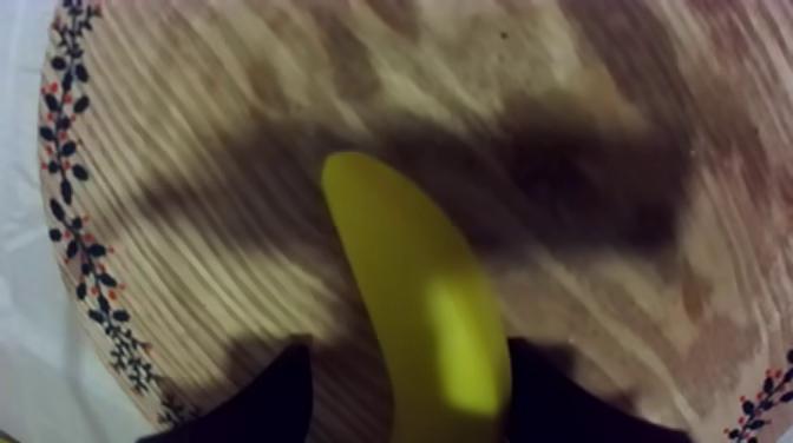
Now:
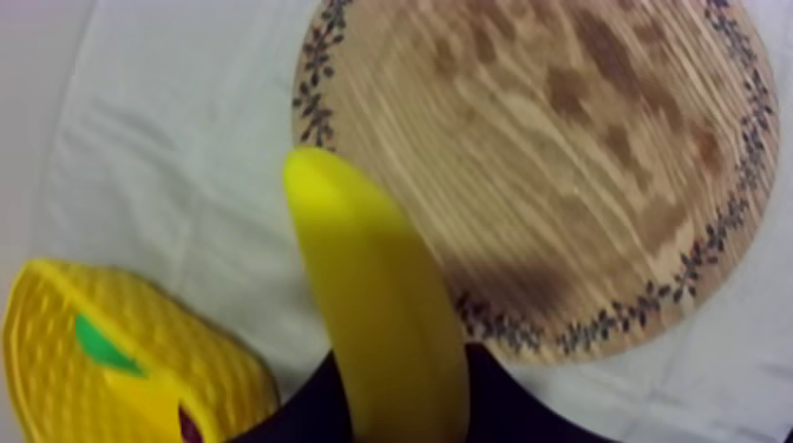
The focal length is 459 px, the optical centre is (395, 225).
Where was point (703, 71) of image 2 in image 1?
out of view
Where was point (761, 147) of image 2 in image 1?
out of view
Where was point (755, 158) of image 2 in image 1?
out of view
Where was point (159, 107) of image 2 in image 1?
out of view
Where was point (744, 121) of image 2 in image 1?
out of view
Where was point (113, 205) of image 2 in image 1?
out of view
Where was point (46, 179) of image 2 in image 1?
out of view
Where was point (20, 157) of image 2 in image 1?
out of view
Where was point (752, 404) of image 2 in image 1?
out of view
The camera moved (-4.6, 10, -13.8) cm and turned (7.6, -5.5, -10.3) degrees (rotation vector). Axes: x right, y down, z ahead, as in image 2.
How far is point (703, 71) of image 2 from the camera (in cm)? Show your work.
Same point in image 1: out of view, so can't triangulate
Depth ≈ 23.3 cm
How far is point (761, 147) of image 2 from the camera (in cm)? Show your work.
Same point in image 1: out of view, so can't triangulate
Depth ≈ 22.7 cm
